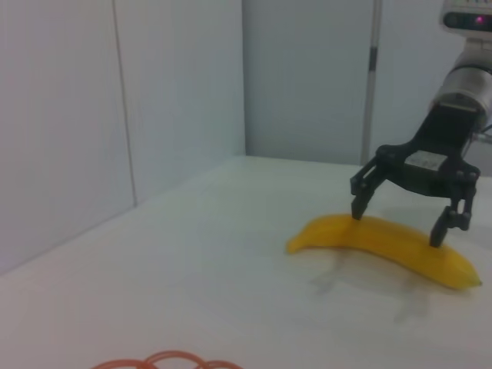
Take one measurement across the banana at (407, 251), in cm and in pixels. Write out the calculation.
Real span ≈ 16.6 cm
Opposite edges: (303, 229), (472, 266)
Span in pixels = √((472 − 303)² + (266 − 229)²) = 173 px
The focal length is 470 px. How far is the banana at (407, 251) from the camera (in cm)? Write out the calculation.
Distance from the camera = focal length × real span ÷ span in pixels = 470 × 16.6 ÷ 173 = 45.1 cm
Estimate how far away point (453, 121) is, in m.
0.447
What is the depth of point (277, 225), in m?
0.577
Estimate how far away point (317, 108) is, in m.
0.880
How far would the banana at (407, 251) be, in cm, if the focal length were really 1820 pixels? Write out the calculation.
Distance from the camera = focal length × real span ÷ span in pixels = 1820 × 16.6 ÷ 173 = 174.6 cm
